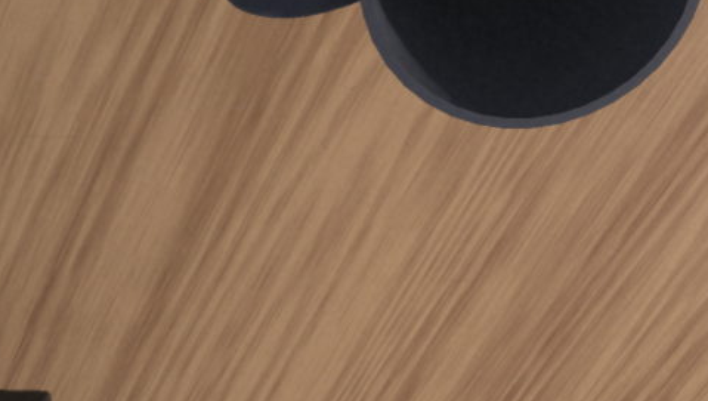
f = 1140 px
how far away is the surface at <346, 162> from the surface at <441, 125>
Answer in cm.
3.6
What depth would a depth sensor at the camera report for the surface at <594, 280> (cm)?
44.8
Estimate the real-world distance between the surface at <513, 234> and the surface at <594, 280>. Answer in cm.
4.3
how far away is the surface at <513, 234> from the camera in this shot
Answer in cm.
43.2
